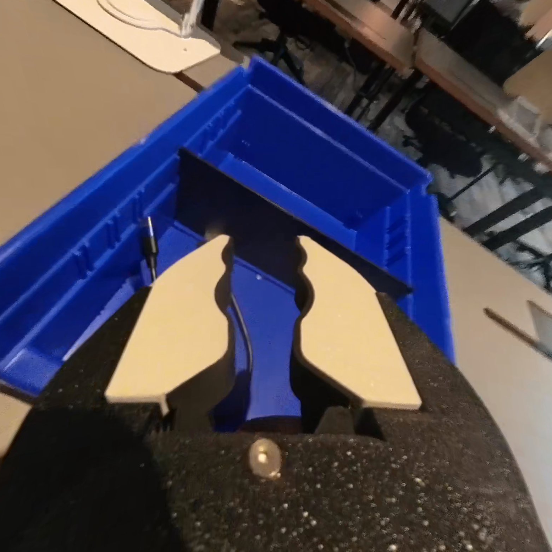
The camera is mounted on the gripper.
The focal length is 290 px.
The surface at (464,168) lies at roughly 1.77m from the camera.
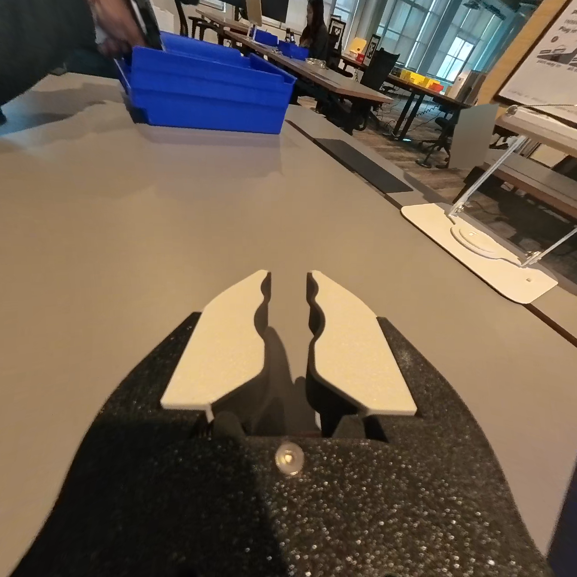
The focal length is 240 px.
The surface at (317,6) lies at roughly 2.61m from the camera.
